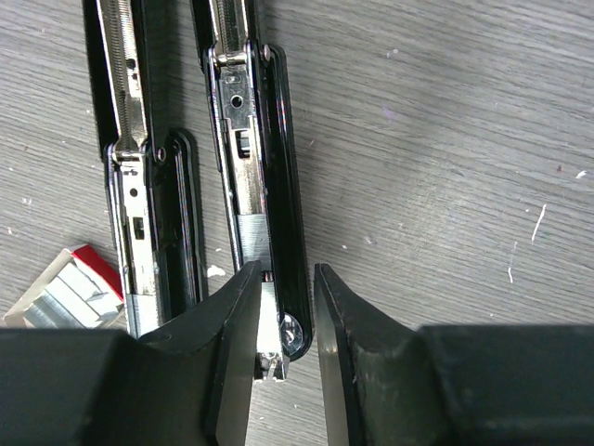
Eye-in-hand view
> Farther one, the surface at (291, 370) or the stapler at (252, 158)? Reply in plain English.
The surface at (291, 370).
> What's the spatial distance between the stapler at (252, 158) and the surface at (406, 213)? In cm, please. No need to be exact. Reply in plain English.
About 7 cm, straight-line.
> Quick one: depth of the silvery-grey staple strips at (60, 299)? In cm, please. No need to be exact. Reply in plain English.
Roughly 20 cm from the viewpoint.
> Depth estimate for the surface at (353, 181), please. In cm, please. No need to be exact. Reply in plain English.
Roughly 16 cm from the viewpoint.
> In the actual world, the silvery-grey staple strips at (60, 299) is how far from the surface at (76, 106)? In cm, please. No need to be exact. Reply in plain English.
The distance is about 10 cm.
> What is the distance between the camera and the surface at (406, 213)? In cm, please. No need to be exact. Reply in plain English.
Its depth is about 17 cm.
> How far off is the surface at (110, 151) from whoever took this picture? In cm, please. No need to be exact. Reply in plain English.
The camera is 15 cm from the surface at (110, 151).
> The surface at (110, 151) and the surface at (353, 181): distance? In cm, please. No need to be exact. Reply in plain English.
About 10 cm apart.
